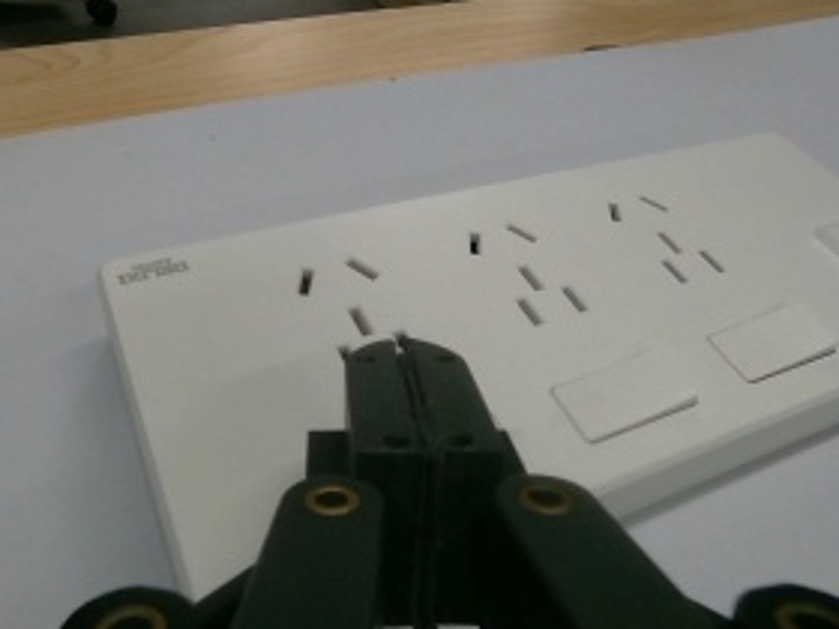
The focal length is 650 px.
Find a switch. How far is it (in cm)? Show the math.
Location: (639, 390)
Edges: (614, 367), (637, 425)
Size in pixels = sqrt((637 - 614)**2 + (425 - 367)**2) = 62 px
Physical size ~ 1.3 cm
Distance = focal length * physical size / size in pixels = 650 * 1.3 / 62 = 13.6 cm
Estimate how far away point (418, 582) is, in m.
0.08
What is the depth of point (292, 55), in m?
0.29
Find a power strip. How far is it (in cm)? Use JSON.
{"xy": [687, 307], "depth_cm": 15.2}
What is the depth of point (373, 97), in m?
0.24
